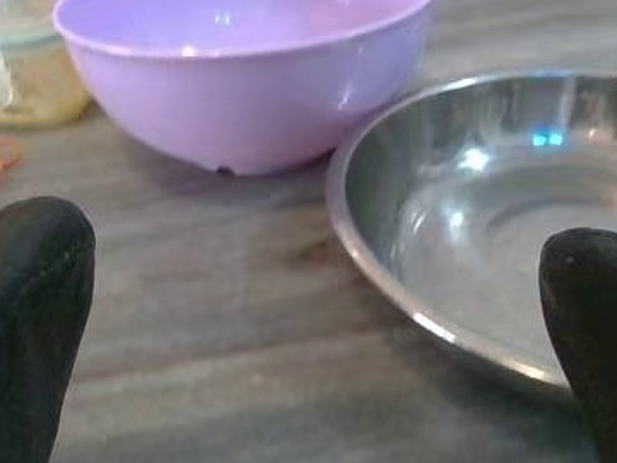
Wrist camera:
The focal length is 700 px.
Operator: What's the distance to the spot at pixel (411, 443) from the camera position? Measure in inches. No need to be exact. Leave out the unit.
Robot: 6
Operator: Could you check if the spot at pixel (605, 207) is closer to the camera than 4 inches? (yes/no)
Robot: no
Operator: What's the camera's distance to the spot at pixel (532, 417)? Measure in inches. No need to be exact. Leave out the unit.
Robot: 7
Operator: What's the straight distance from the spot at pixel (532, 417) over to the spot at pixel (264, 168)? Measure in inches. No need to be exact. Leave out the unit.
Robot: 5
Operator: What distance is there between the spot at pixel (69, 209) and the spot at pixel (605, 207)? Measure in inches. No need to be exact. Leave out the unit.
Robot: 7
Operator: I want to know how far the spot at pixel (411, 443) is from the spot at pixel (219, 188). Measure in inches. No need to be exact. Leave out the unit.
Robot: 5
